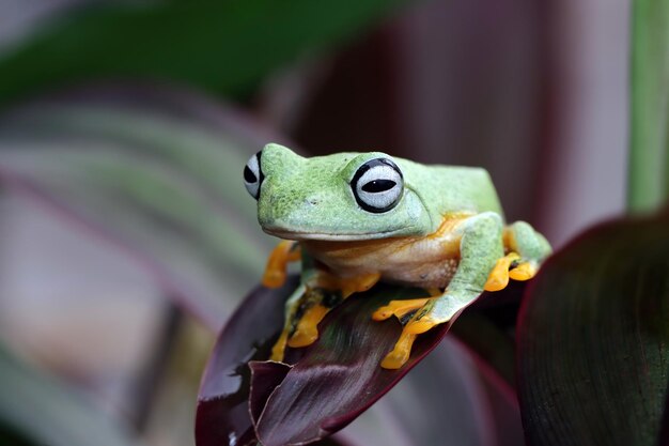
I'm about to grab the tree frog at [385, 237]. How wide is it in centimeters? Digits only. 3.5
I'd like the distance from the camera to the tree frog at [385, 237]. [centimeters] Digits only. 19.8
